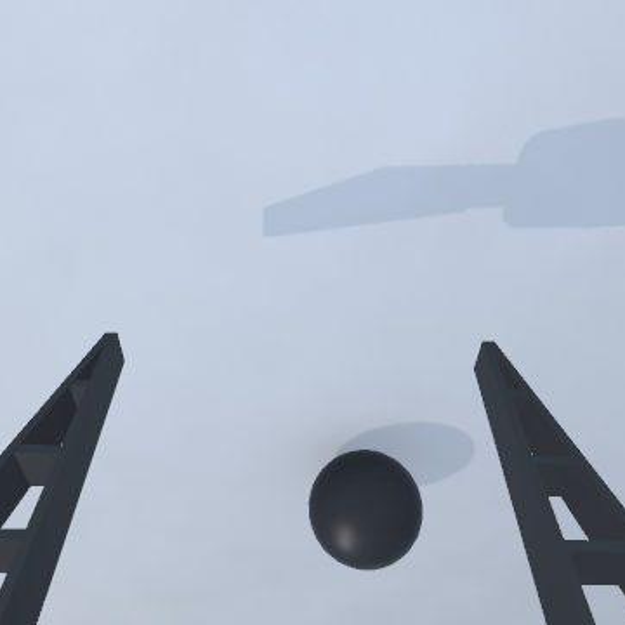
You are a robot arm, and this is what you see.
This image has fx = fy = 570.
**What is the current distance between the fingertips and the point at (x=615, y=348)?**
132 mm.

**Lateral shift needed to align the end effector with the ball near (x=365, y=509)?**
22 mm right.

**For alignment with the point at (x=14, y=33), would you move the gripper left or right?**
Left.

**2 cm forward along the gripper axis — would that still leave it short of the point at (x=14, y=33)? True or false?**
True.

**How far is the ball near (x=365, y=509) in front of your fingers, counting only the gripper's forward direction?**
13 mm.

